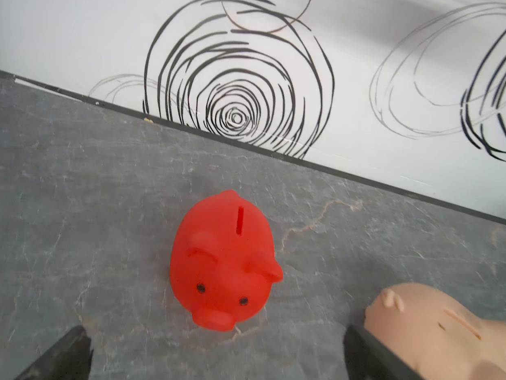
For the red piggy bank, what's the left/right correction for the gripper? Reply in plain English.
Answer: Roughly 0.007 meters right.
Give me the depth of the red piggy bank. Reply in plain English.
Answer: Approximately 0.222 meters.
